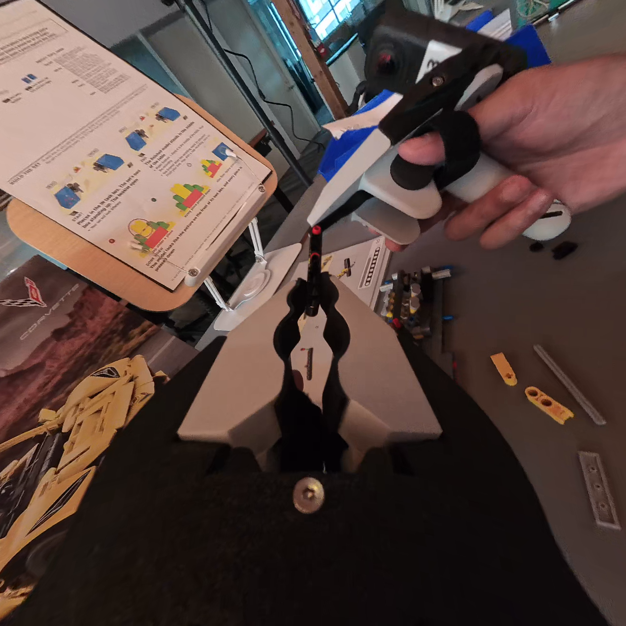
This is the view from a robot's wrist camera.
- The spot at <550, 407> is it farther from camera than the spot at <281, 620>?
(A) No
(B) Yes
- (B)
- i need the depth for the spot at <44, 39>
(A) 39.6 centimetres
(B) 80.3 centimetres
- (A)
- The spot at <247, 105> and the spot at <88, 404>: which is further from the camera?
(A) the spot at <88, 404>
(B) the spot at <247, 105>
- (B)
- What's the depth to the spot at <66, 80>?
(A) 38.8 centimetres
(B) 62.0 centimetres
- (A)
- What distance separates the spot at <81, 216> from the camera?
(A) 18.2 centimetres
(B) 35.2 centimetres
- (B)
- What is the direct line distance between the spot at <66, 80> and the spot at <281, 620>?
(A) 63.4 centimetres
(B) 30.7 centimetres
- (A)
